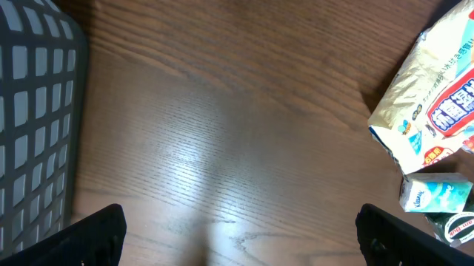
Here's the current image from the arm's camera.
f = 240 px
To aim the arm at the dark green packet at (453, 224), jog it 31.2 centimetres right and 19.8 centimetres down.
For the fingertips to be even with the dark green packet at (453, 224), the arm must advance 18.1 centimetres.
